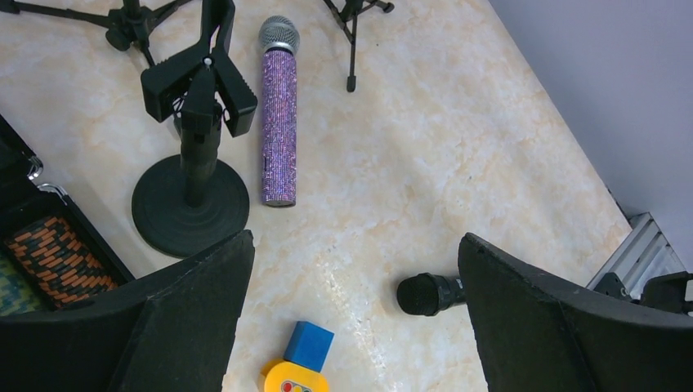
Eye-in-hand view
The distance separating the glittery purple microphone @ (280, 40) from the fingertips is fourteen inches.
